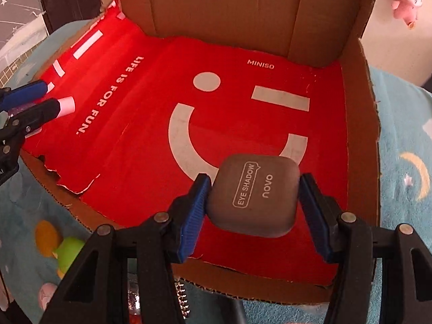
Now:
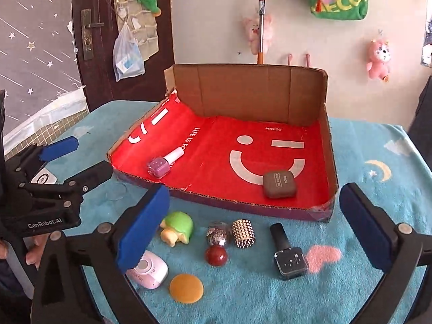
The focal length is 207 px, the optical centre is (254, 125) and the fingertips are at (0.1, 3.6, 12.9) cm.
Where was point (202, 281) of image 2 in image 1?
out of view
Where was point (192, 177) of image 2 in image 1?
[103, 160]
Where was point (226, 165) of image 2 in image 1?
[161, 135]
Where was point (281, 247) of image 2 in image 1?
out of view
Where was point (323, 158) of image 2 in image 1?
[345, 143]
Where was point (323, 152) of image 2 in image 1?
[347, 130]
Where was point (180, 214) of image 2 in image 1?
[73, 246]
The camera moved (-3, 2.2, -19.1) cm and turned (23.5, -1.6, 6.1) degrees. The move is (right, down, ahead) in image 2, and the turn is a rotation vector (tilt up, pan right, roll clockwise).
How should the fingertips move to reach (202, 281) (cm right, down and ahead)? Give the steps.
Match in image 1: out of view, so can't triangulate
Depth by eye ~ 18.1 cm
Right of the camera ~ -5.9 cm
Down from the camera ~ 17.8 cm
Offset = (right, down, depth) - fingertips = (-5.9, 17.8, 18.1) - (0.1, 3.6, 12.9) = (-6.0, 14.2, 5.2) cm
Between the fingers? no
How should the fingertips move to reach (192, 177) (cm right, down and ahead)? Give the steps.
Match in image 1: (103, 160)
Lens distortion: significant, but it mostly cancels in the depth
Without the rotation = (103, 160) rotated by (-23.5, 1.6, -6.1) degrees = (94, 278)
Disparity in y = 278 - 177 = 101 px
Pixels from centre = 278 - 125 = 153 px
Depth = (focal length * move down - pixels from centre * move ahead) / disparity = (207 * 2.2 - 153 * (-19.1)) / 101 = (455.4 - (-2922.3)) / 101 = 3377.7 / 101 = 33.4 cm
Right of the camera ~ -10.5 cm
Down from the camera ~ 8.9 cm
Offset = (right, down, depth) - fingertips = (-10.5, 8.9, 33.4) - (0.1, 3.6, 12.9) = (-10.6, 5.3, 20.5) cm
Between the fingers? no
